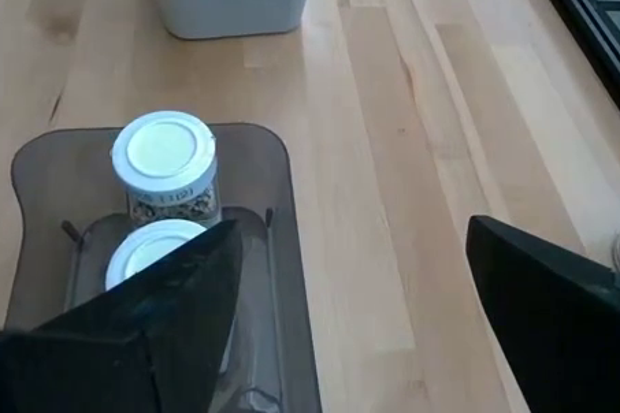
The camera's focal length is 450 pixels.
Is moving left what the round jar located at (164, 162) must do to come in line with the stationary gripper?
Nope
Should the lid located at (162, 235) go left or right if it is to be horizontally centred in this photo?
Right
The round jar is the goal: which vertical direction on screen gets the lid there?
Up
